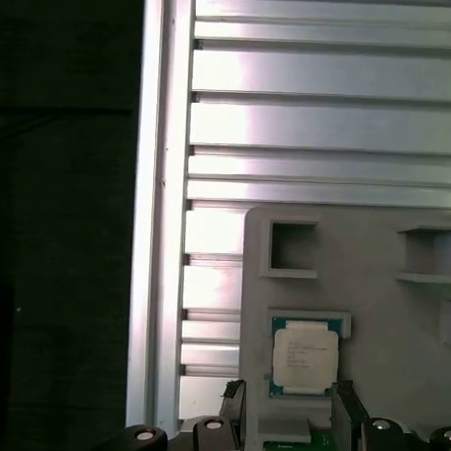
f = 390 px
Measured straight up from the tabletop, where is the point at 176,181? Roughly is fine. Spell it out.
zero inches

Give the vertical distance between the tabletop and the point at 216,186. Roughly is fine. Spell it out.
zero inches

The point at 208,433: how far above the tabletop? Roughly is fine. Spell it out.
seven inches

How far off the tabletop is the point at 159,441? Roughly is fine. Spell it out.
seven inches

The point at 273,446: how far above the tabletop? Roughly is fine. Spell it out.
one inch

